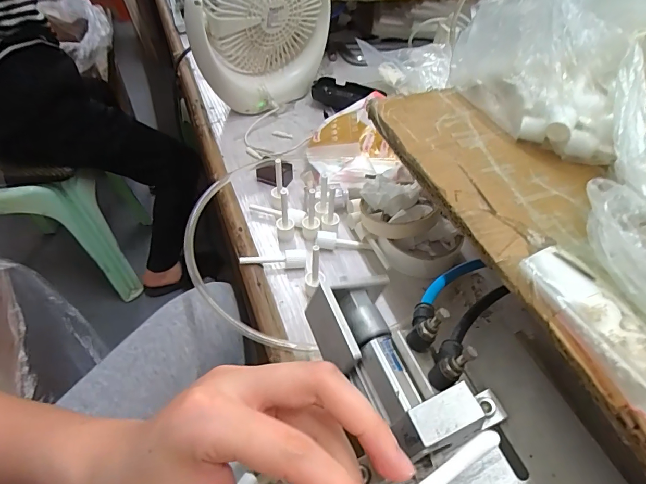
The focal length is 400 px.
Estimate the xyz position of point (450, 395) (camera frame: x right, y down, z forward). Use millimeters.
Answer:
(70, 83, 212)

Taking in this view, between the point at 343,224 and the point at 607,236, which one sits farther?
the point at 343,224

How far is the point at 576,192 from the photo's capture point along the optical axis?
0.909 ft

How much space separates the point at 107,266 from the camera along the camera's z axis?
1.086 m

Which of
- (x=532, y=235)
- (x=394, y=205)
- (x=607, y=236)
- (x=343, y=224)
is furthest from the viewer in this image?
(x=343, y=224)

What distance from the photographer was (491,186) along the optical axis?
28.2 centimetres

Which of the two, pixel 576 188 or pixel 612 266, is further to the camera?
pixel 576 188

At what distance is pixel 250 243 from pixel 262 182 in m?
0.104

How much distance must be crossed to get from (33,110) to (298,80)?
63.7cm

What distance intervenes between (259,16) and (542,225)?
42.4 cm

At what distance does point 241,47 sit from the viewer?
0.525m

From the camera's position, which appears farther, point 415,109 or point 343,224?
point 343,224

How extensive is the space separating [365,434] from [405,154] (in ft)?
0.720

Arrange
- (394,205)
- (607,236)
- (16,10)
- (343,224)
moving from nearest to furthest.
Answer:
(607,236) < (394,205) < (343,224) < (16,10)

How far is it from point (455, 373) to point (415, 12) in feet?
2.469

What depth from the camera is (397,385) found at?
22.7cm

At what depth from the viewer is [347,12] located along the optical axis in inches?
32.16

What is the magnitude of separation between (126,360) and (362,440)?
320 millimetres

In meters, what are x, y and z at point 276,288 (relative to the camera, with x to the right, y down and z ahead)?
(-0.044, 0.045, 0.388)

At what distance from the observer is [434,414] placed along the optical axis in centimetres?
21.1

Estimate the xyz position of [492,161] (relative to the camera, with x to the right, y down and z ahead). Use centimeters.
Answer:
(13.3, -6.3, 30.3)

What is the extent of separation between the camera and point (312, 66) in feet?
1.965

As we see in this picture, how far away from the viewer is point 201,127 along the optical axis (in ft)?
1.787
